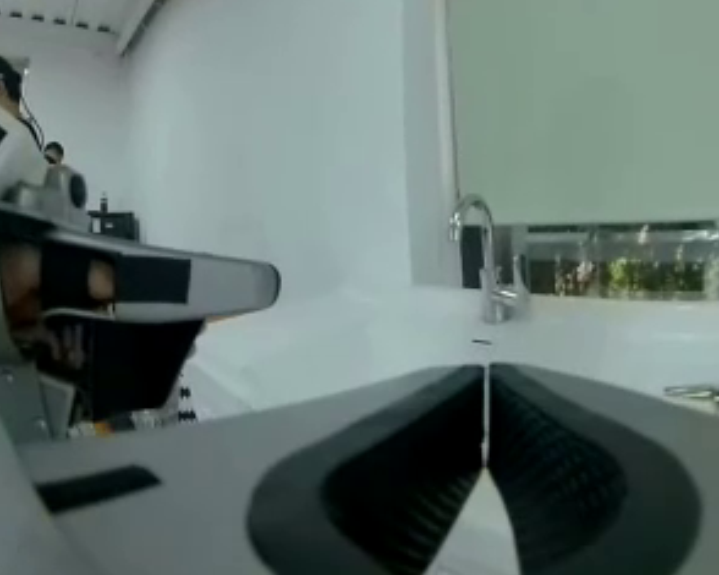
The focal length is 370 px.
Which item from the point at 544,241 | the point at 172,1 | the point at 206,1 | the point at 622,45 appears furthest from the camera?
the point at 172,1

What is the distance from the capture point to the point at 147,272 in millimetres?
165

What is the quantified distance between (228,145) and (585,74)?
4.740 feet

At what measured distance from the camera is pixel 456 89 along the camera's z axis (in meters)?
0.88

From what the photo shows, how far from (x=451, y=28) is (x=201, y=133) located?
4.641 feet

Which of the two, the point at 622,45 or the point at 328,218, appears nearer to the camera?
the point at 622,45

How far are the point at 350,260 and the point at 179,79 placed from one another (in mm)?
1797

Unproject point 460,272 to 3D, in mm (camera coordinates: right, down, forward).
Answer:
(302, -38, 1103)

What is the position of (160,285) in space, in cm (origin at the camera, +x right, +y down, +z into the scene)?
(-8.7, 0.2, 16.7)

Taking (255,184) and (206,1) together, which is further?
(206,1)

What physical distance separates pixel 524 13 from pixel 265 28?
103.4 centimetres

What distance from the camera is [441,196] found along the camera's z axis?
1.01 m

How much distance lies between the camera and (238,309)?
18.7 cm

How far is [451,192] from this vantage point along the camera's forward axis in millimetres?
973

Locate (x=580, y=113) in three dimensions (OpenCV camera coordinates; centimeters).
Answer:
(48.1, -37.6, 65.1)

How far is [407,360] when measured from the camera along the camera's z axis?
77.4 cm

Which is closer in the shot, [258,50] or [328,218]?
[328,218]

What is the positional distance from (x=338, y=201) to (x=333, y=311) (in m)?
0.34

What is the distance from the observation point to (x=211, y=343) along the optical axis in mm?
769

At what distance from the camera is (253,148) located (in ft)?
4.64

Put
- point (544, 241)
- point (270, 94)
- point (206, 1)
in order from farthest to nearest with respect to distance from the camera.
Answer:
point (206, 1) → point (270, 94) → point (544, 241)

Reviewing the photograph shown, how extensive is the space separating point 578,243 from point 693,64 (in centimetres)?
61.5

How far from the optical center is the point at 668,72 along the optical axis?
0.48 m
